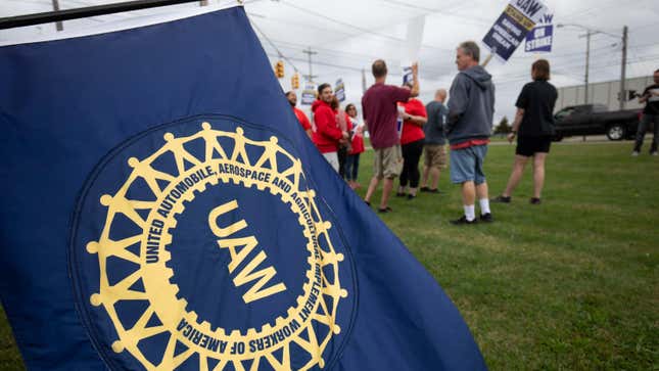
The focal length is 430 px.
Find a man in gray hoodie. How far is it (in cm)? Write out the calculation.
Position in the image: (470, 131)
Edges: (470, 41), (472, 223)
Size in pixels = √((472 − 470)² + (223 − 41)²) = 182 px
True size ≈ 192.2 cm
Depth = focal length × true size / size in pixels = 430 × 192.2 / 182 = 454.1 cm
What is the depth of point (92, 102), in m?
1.911
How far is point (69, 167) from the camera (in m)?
1.868
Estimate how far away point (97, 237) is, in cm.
186.7
